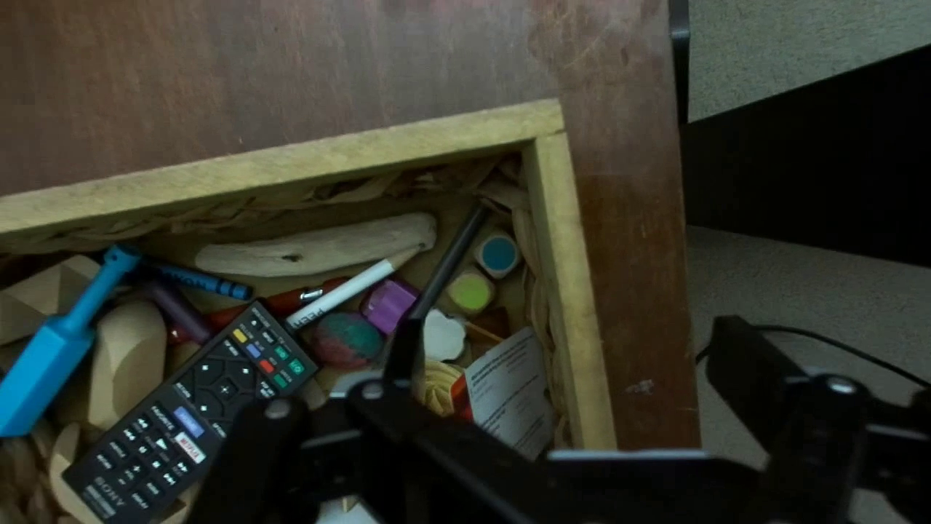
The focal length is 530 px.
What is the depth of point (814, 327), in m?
0.901
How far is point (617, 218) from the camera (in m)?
0.282
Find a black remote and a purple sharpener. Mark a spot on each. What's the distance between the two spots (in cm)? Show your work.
Black remote: at (150, 455), depth ≈ 26.4 cm
Purple sharpener: at (393, 295), depth ≈ 27.3 cm
Difference in the image plane ≈ 14.2 cm
Depth difference = 27.3 − 26.4 = 0.9 cm
Distance = √(difference in the image plane² + depth difference²) = √(14.2² + 0.9²) = 14.2 cm
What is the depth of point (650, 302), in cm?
28.7
